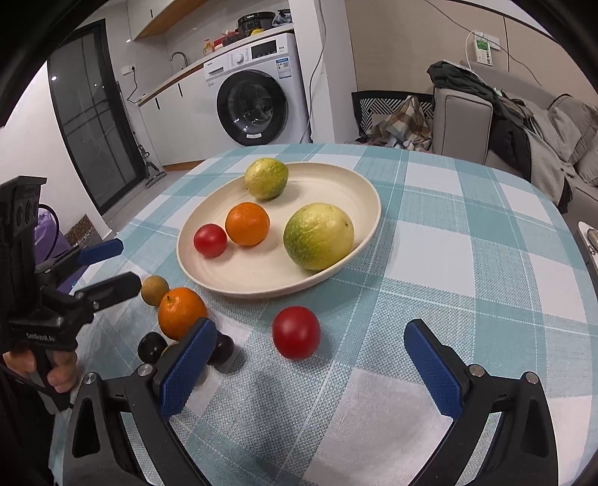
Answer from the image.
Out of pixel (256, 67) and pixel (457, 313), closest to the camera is pixel (457, 313).
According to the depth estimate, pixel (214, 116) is 113.7 centimetres from the camera.
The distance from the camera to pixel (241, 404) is 10.9 centimetres.
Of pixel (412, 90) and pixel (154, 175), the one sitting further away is pixel (154, 175).
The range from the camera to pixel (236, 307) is 15.9 centimetres.
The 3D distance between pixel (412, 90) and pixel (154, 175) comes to 225.2 centimetres.
